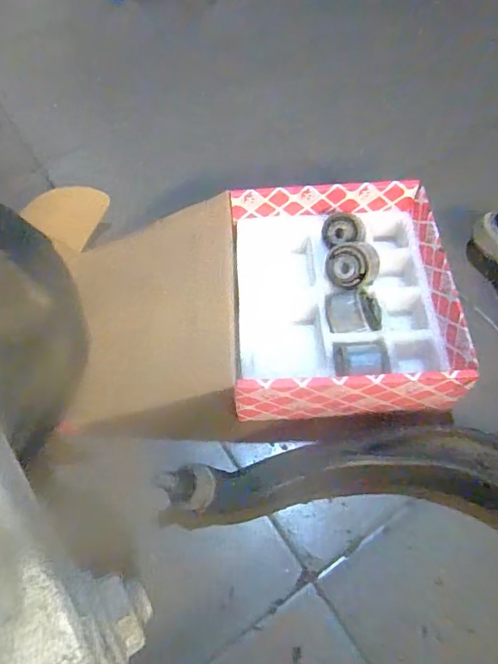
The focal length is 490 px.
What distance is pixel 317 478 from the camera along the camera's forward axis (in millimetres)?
475

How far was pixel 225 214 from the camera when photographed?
541 millimetres

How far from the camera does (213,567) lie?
1.480 ft

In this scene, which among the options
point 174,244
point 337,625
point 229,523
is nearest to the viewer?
point 337,625

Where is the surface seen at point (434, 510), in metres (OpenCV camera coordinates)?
(0.179, 0.172, 0.468)

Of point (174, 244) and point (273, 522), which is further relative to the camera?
point (174, 244)

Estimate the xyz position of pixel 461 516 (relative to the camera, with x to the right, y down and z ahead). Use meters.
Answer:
(0.203, 0.176, 0.465)

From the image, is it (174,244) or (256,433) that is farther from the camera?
(174,244)

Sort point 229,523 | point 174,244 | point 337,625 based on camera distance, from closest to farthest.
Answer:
point 337,625 → point 229,523 → point 174,244

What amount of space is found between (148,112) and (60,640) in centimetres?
60.9

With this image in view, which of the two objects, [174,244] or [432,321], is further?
[174,244]

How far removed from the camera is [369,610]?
429 millimetres

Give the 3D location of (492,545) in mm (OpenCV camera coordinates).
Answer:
(225, 197, 451)

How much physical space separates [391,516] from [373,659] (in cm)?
11.9

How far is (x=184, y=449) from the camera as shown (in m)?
0.501

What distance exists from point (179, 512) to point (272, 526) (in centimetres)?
9.0

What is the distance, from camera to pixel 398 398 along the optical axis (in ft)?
1.512

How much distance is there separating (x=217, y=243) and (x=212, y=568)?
33.3 cm

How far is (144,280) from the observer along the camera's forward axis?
571 mm

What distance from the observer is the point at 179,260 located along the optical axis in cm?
56.0

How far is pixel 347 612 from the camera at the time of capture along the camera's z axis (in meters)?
0.428

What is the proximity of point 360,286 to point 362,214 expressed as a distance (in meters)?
0.114

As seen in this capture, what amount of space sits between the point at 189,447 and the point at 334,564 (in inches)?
7.00
